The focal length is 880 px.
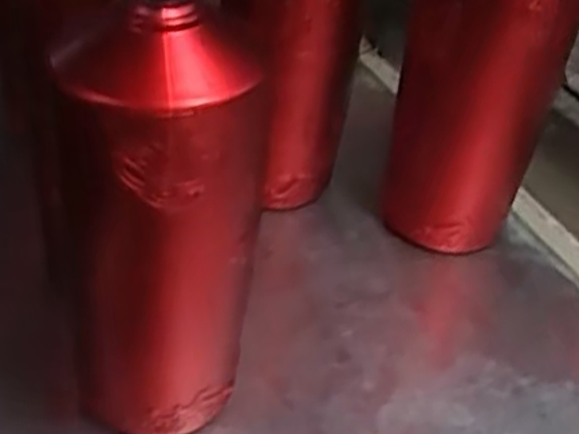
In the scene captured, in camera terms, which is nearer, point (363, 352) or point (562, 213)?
point (363, 352)

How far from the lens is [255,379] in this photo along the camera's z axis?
1.412ft

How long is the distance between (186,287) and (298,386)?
113mm

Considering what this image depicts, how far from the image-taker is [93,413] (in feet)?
1.30

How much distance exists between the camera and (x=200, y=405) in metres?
0.39

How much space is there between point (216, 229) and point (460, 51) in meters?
0.20

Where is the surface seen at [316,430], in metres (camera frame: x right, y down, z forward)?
(0.012, 0.099, 0.411)

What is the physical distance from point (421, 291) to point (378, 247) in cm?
4.3

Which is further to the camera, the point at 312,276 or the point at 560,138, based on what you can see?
the point at 560,138

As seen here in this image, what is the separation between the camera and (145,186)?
299mm

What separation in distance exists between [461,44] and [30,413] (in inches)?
11.12

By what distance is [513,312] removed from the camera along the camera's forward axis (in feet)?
1.67

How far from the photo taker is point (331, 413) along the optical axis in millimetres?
422

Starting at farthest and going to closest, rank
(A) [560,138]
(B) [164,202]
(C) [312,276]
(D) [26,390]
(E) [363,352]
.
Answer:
(A) [560,138]
(C) [312,276]
(E) [363,352]
(D) [26,390]
(B) [164,202]

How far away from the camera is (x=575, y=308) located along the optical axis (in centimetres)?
51.7

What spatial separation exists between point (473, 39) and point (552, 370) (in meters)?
0.18

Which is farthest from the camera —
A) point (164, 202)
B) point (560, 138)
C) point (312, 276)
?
point (560, 138)

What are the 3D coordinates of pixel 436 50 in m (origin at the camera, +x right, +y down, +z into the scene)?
(0.077, -0.088, 0.470)

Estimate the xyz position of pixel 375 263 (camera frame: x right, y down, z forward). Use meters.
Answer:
(0.051, 0.028, 0.531)

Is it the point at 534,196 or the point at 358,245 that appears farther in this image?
the point at 534,196

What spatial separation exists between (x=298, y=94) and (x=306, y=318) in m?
0.13

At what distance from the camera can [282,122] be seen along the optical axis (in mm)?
518

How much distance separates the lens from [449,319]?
497mm
